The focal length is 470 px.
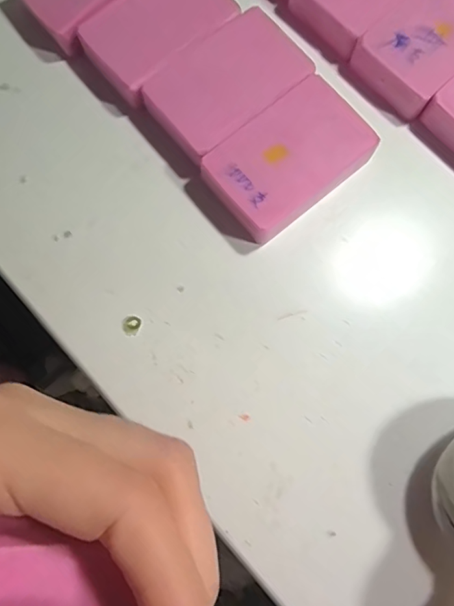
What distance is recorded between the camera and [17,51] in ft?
0.771

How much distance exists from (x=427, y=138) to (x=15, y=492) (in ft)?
0.733

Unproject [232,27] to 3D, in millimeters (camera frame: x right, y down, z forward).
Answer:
(2, -128, 219)

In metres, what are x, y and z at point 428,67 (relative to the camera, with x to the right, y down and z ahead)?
(0.092, -0.108, 0.214)

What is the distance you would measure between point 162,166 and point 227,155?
1.39 inches

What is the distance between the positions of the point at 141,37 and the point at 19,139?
0.246 ft

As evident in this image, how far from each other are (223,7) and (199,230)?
0.105 metres

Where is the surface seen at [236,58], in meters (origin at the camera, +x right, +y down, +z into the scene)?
(0.004, -0.113, 0.216)

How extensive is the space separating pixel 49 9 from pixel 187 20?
6.5 cm

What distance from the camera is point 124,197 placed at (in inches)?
8.71

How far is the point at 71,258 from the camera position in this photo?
215 mm

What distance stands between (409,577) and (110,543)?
0.146 meters

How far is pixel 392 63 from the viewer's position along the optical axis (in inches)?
8.46

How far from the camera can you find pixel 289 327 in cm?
20.8

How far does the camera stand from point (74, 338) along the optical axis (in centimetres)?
20.8

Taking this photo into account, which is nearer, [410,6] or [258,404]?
[258,404]

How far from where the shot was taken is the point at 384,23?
0.218 metres

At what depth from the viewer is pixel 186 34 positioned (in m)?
0.220

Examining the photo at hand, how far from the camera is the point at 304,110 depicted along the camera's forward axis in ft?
0.689

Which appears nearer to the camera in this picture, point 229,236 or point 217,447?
point 217,447

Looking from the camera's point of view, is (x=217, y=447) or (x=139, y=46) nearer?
(x=217, y=447)
